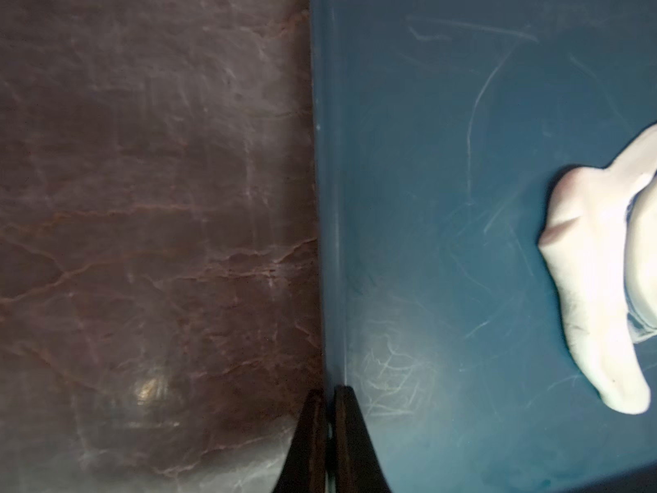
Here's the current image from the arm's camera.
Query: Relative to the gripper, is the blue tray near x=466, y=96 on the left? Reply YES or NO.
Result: NO.
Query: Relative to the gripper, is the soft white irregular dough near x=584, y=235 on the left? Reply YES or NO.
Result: NO.
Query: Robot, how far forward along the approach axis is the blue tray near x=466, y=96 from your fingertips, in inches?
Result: 1.8in or so.
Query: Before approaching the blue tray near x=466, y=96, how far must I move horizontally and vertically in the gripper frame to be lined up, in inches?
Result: Move 1.9in right and 3.5in up.
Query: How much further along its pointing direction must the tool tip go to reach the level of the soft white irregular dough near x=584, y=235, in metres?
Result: The soft white irregular dough near x=584, y=235: 0.032m.
